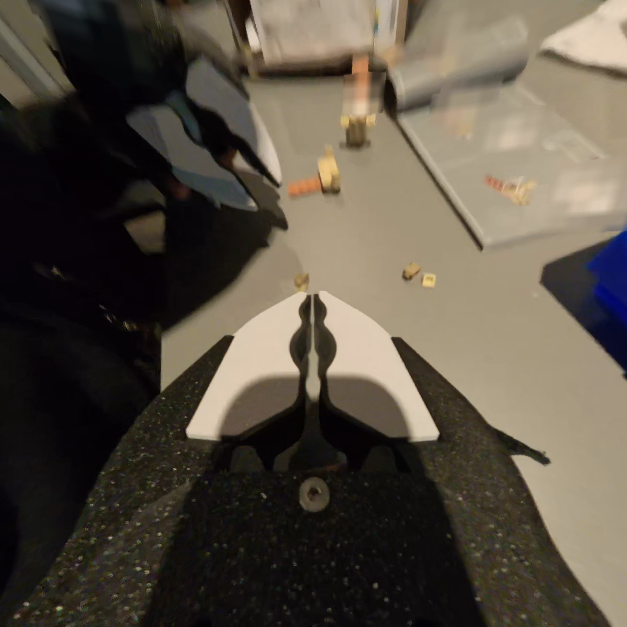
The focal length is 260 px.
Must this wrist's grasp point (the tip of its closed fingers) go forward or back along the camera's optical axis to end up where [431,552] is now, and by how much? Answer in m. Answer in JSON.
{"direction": "back", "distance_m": 0.101}

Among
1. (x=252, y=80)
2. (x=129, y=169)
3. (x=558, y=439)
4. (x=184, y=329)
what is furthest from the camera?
(x=252, y=80)

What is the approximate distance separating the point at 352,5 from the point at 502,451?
48.0 centimetres

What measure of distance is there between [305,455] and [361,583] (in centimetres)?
11.8

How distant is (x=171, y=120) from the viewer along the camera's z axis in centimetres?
16.9

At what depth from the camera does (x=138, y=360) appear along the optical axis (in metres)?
0.204

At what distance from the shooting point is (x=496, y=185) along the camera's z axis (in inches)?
8.35

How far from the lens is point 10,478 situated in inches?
4.80

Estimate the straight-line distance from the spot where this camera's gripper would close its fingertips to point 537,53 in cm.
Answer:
40.0

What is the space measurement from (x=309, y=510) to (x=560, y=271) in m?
0.217

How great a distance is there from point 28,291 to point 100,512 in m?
0.174

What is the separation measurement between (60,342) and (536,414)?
28.1 centimetres

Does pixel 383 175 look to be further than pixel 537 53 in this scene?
No

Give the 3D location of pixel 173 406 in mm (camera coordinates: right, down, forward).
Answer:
(-37, 25, 70)

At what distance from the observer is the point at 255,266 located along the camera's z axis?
0.719 feet

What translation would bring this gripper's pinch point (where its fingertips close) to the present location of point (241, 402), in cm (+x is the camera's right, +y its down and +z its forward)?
(-1.9, 3.4, -7.3)

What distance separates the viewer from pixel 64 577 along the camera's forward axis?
43 mm

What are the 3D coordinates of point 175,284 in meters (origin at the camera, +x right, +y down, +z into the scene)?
(-0.118, -0.025, 0.224)

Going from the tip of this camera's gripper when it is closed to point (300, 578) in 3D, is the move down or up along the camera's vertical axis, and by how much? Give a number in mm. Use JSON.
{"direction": "down", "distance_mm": 50}

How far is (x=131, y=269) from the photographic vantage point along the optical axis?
246 mm

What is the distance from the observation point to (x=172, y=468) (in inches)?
2.24

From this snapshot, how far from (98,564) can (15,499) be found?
0.458 ft

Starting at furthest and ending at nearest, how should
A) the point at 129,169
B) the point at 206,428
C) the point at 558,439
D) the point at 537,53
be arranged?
the point at 537,53
the point at 129,169
the point at 558,439
the point at 206,428

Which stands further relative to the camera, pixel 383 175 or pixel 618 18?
pixel 618 18

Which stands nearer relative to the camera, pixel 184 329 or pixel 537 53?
pixel 184 329

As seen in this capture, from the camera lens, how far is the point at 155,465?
0.057 metres

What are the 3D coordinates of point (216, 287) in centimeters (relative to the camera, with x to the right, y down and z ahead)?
(-8.0, -2.2, 21.6)
